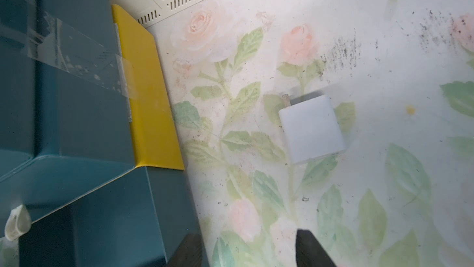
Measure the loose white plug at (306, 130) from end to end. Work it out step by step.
True size ≈ 4.7 cm
Edge pixels: (285, 137), (337, 121)
Apparent size = √((337 − 285)² + (137 − 121)²) = 54 px
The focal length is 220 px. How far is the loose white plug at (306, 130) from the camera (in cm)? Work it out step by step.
Depth = focal length × true size / apparent size = 220 × 4.7 / 54 = 19.1 cm
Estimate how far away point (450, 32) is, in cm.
20.9
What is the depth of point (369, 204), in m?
0.20
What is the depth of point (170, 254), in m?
0.19
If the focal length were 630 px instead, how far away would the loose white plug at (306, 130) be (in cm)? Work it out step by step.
Depth = focal length × true size / apparent size = 630 × 4.7 / 54 = 54.8 cm
